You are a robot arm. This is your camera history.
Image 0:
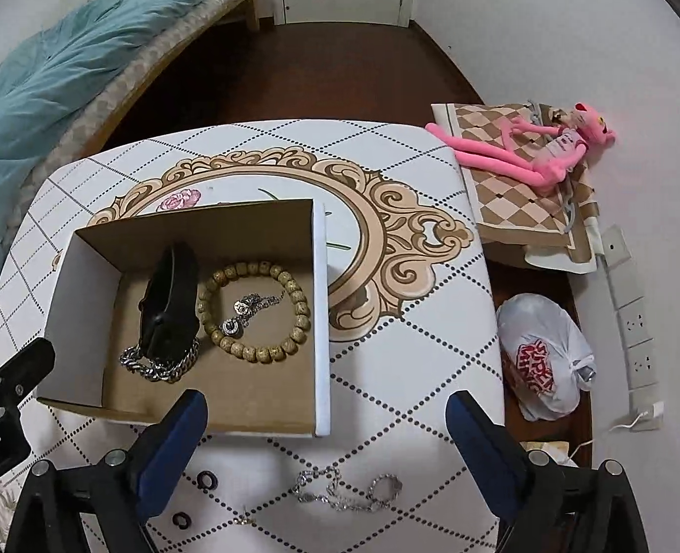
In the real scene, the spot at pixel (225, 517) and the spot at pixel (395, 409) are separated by 13.6 cm, point to point.
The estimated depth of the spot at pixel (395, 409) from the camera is 18.0 cm.
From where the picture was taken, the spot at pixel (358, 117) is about 101.2 cm away.
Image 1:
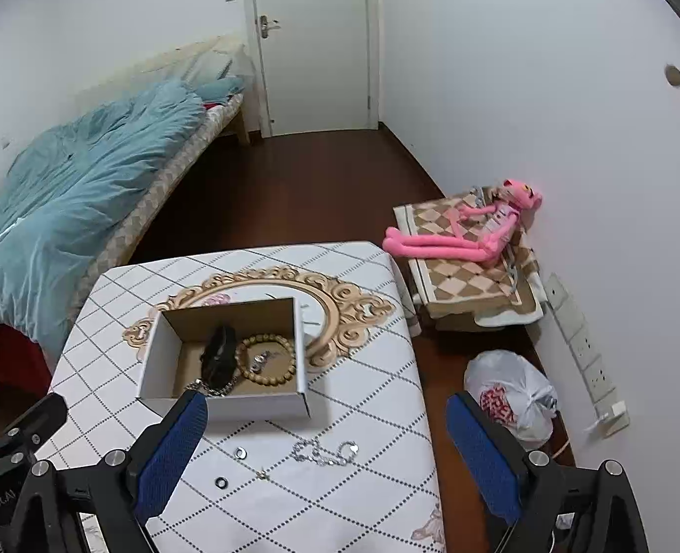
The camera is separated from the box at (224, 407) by 26.8 cm.
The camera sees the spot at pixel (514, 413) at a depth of 53.9 cm.
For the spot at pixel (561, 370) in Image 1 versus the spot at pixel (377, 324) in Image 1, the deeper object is the spot at pixel (561, 370) in Image 1.
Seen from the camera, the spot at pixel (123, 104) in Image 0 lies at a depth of 47.2 cm.
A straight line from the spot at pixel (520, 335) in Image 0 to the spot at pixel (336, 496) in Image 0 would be 54.2 cm long.
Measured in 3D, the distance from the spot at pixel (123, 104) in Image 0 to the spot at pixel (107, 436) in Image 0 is 67.6 cm.
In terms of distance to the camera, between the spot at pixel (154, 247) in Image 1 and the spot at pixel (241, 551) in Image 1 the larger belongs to the spot at pixel (154, 247) in Image 1.
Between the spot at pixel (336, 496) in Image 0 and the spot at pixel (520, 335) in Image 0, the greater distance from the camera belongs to the spot at pixel (520, 335) in Image 0.
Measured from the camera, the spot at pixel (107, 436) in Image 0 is 15.6 cm away.
